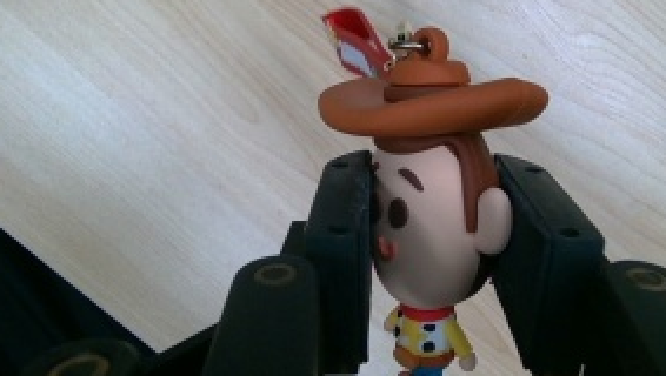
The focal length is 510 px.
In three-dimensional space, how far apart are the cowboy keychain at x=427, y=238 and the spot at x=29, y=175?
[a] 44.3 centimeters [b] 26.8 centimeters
b
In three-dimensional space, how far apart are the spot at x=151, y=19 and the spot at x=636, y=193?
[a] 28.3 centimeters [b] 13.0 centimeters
a
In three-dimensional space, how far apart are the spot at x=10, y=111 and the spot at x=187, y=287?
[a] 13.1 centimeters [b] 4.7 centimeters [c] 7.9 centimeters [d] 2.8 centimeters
a
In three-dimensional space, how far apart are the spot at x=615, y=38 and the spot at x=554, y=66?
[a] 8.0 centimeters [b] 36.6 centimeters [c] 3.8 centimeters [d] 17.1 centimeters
c
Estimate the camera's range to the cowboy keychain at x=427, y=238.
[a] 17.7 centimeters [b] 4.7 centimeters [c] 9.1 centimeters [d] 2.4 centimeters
c
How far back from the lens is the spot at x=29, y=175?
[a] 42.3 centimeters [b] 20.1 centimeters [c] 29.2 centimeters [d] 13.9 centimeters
c
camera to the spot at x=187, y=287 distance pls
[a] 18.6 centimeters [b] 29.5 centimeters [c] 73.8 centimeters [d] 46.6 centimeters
b
